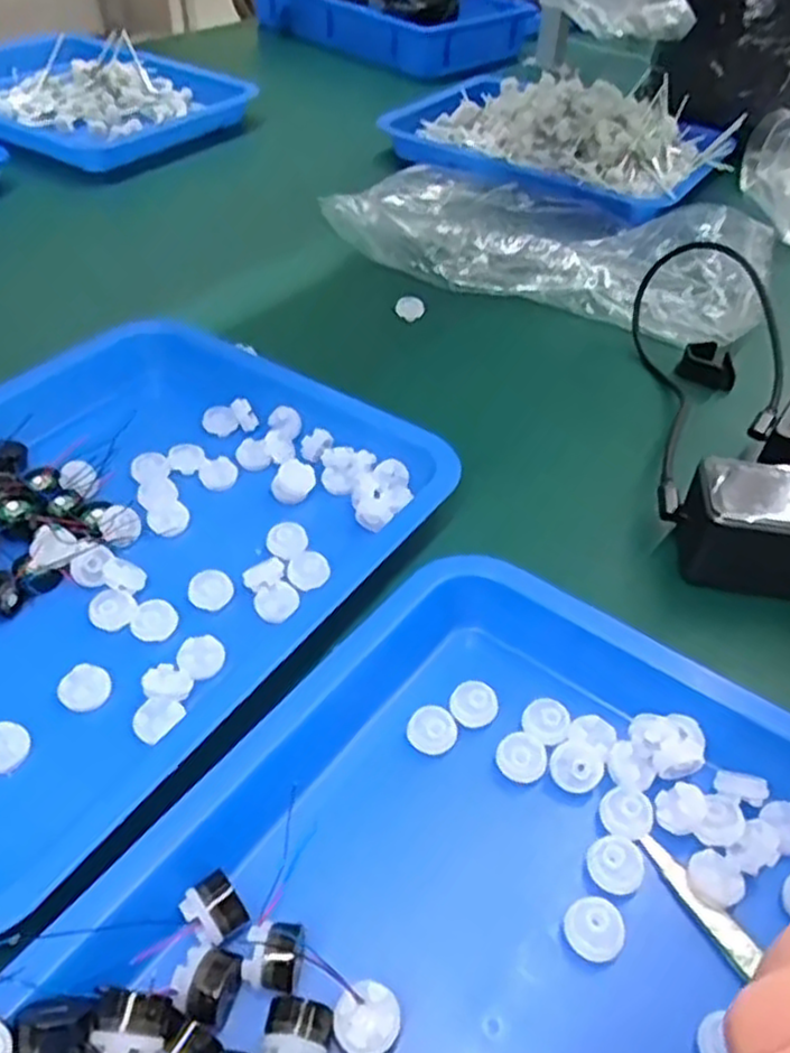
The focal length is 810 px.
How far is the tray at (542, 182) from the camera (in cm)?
84.3
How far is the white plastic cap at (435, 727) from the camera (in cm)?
34.8
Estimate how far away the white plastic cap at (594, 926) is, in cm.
29.3
